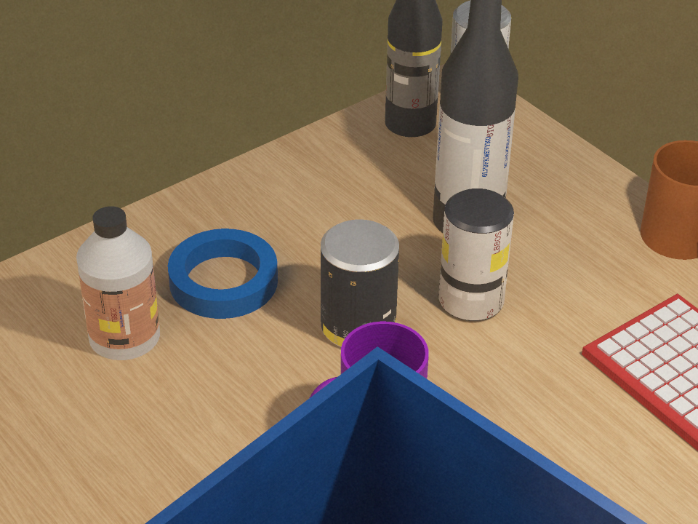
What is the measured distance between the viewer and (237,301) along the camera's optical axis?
4.685ft

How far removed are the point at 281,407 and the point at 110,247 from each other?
21.6 cm

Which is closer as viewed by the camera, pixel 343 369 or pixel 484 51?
pixel 343 369

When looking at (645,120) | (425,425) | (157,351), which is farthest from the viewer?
(645,120)

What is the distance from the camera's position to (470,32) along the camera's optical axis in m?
1.40

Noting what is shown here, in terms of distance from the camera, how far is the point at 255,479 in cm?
103.5

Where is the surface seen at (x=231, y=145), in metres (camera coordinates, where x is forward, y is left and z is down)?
(2.788, 0.226, -0.223)

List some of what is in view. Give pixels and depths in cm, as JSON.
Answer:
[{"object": "bottle", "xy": [118, 288], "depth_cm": 133.4}, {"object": "can", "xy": [475, 254], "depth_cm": 137.7}]

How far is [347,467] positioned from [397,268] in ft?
0.93

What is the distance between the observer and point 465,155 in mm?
1458

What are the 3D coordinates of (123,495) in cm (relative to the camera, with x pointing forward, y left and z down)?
(127.0, 19.8, 20.5)

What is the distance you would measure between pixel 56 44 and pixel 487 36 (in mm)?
1835

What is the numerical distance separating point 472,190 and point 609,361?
0.21 metres

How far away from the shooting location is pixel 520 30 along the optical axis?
3.11 m

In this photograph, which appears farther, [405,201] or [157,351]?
[405,201]

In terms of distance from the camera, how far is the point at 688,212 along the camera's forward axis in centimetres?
147.1

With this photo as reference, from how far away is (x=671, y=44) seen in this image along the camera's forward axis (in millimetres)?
3069

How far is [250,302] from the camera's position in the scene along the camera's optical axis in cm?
143.7
